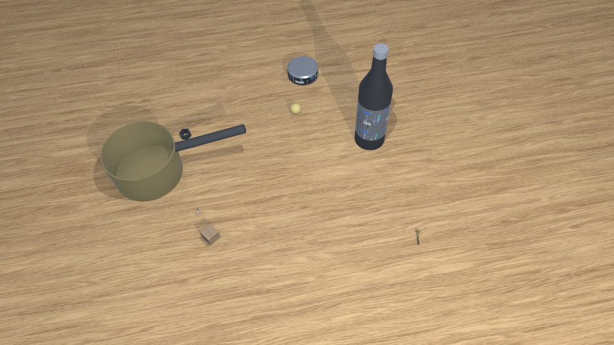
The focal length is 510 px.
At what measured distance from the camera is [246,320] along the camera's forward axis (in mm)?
1044

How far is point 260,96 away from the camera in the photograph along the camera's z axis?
1384 mm

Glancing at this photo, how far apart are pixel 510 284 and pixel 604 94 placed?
0.646m

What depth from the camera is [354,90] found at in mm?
1389

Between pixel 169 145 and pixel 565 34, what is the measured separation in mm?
1171

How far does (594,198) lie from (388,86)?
1.811 ft

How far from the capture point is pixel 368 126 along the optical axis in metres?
1.200

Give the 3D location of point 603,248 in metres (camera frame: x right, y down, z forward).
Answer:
(0.647, 0.165, 1.115)

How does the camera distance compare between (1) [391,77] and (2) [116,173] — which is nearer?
(2) [116,173]

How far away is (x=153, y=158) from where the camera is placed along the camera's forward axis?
1.272m

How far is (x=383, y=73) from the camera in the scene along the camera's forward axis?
109.0 cm

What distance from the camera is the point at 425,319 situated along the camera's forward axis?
1036 millimetres

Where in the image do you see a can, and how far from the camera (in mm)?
(303, 70), 1387 mm

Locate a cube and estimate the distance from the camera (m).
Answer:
(210, 234), 1.122 m

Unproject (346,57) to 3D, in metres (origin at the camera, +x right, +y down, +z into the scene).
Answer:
(0.113, -0.328, 1.461)

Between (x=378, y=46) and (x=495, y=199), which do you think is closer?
(x=378, y=46)

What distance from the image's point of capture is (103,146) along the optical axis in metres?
1.182

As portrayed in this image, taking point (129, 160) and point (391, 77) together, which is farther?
point (391, 77)

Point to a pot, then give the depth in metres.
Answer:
(149, 155), 1.277 metres

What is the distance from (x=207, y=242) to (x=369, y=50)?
0.732 metres

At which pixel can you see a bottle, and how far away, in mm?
[373,103], 1130 mm
